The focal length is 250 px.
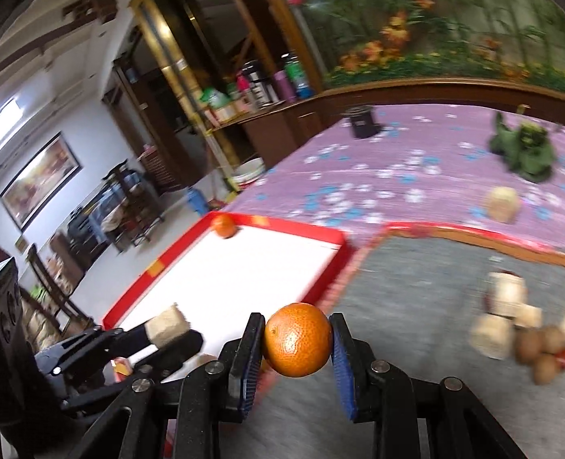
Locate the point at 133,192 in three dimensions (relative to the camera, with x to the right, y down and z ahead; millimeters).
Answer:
(-1866, -506, 2715)

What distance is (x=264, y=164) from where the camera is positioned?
1888 millimetres

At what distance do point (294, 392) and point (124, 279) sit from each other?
279.9 centimetres

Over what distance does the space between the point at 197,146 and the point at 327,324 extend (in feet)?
16.09

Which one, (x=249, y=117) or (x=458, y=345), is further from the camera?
(x=249, y=117)

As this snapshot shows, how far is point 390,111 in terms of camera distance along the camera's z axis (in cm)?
57.2

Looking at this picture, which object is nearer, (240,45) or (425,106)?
(425,106)

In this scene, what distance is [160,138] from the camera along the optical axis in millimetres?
3286

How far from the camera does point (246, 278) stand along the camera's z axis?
278 millimetres

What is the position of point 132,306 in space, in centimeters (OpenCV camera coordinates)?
(-23.1, 11.0, 31.8)

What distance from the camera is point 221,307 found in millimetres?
257

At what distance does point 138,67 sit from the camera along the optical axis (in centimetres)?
274.6

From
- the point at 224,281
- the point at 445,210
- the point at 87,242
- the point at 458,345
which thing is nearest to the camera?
the point at 458,345

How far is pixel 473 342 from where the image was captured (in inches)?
4.91

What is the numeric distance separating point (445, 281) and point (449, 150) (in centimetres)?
27.5

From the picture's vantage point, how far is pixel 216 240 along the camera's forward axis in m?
0.37

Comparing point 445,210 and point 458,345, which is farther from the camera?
point 445,210

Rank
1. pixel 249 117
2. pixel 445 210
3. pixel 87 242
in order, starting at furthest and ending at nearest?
pixel 87 242 > pixel 249 117 > pixel 445 210

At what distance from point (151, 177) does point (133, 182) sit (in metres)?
1.37

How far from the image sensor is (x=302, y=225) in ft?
0.92

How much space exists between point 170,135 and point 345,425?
13.276 ft

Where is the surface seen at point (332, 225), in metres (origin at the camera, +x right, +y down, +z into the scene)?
(0.061, -0.005, 0.300)

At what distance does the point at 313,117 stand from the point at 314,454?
1580 millimetres
